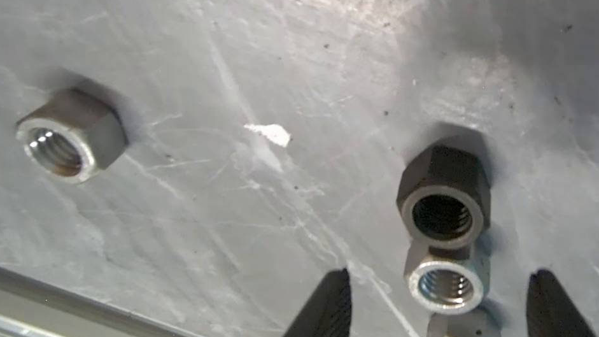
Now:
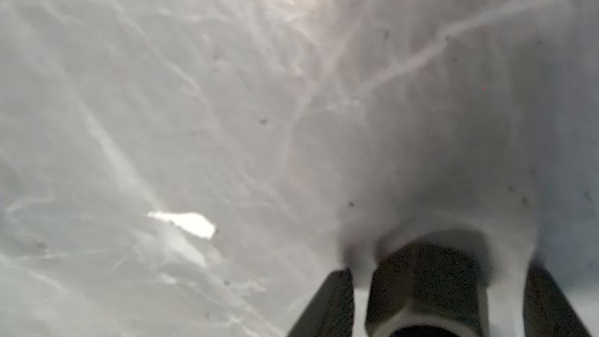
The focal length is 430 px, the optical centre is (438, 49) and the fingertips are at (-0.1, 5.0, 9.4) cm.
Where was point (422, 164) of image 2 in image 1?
[435, 76]
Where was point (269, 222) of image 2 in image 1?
[328, 131]
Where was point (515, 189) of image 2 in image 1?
[503, 96]
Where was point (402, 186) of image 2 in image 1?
[422, 96]
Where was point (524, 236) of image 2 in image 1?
[514, 138]
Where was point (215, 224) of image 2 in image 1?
[290, 133]
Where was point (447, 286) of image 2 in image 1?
[456, 169]
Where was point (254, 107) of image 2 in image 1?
[320, 35]
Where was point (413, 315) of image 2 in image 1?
[431, 186]
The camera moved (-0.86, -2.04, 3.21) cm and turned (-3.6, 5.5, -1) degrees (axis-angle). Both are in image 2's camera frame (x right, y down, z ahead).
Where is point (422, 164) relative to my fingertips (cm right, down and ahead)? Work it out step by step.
Same point in image 1: (435, 76)
Lens distortion: small
Corrected for the turn = (435, 76) rotated by (3.6, -5.5, 1) degrees = (393, 49)
Shift in y = 49 - 164 = -115 px
Pixels from centre = 49 - 49 = 0 px
Depth = (focal length * move down - pixels from centre * move ahead) / shift = (430 * (-2.04) - 0 * 3.21) / (-115) = (-877.2 - 0) / (-115) = -877.2 / (-115) = 7.6 cm
Right of the camera = (x - centre x) * depth / focal length = (422 - 438) * 7.6 / 430 = -0.3 cm
Down from the camera = (y - centre y) * depth / focal length = (164 - 49) * 7.6 / 430 = 2.0 cm
Offset = (right, down, depth) - fingertips = (-0.3, 2.0, 7.6) - (-0.1, 5.0, 9.4) = (-0.2, -3.0, -1.8) cm
If I closed now, would that point be between the fingertips? no
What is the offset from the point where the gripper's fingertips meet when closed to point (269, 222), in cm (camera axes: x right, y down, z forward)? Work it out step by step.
Same point in image 1: (328, 131)
Lens distortion: small
Corrected for the turn = (328, 131) rotated by (3.6, -5.5, 1) degrees = (283, 103)
Shift in y = 103 - 222 = -119 px
Pixels from centre = 103 - 49 = 54 px
Depth = (focal length * move down - pixels from centre * move ahead) / shift = (430 * (-2.04) - 54 * 3.21) / (-119) = (-877.2 - 173.34) / (-119) = -1050.54 / (-119) = 8.8 cm
Right of the camera ≈ -3.5 cm
Down from the camera ≈ 3.3 cm
Offset = (right, down, depth) - fingertips = (-3.5, 3.3, 8.8) - (-0.1, 5.0, 9.4) = (-3.4, -1.7, -0.6) cm
If I closed now, would that point be between the fingertips? maybe
